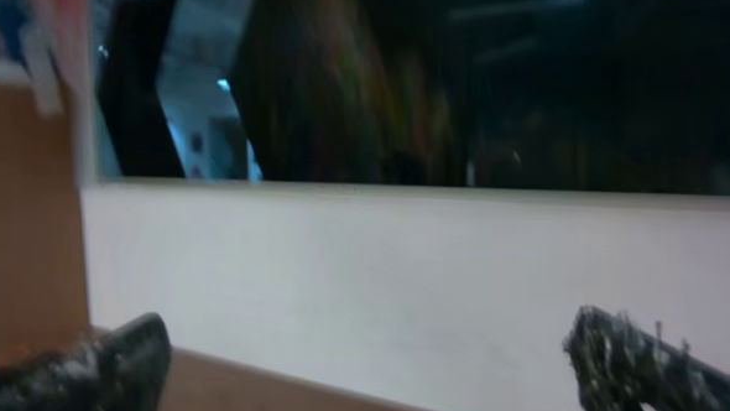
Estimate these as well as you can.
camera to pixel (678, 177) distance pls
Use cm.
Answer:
Approx. 53.0 centimeters
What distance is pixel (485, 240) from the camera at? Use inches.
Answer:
Approx. 24.3 inches
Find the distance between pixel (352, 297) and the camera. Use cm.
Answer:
Approx. 70.9 centimeters
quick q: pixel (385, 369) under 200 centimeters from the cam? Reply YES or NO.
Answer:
YES
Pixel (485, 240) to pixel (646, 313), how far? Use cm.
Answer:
Approx. 23.2 centimeters
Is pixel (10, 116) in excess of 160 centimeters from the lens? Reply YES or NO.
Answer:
NO
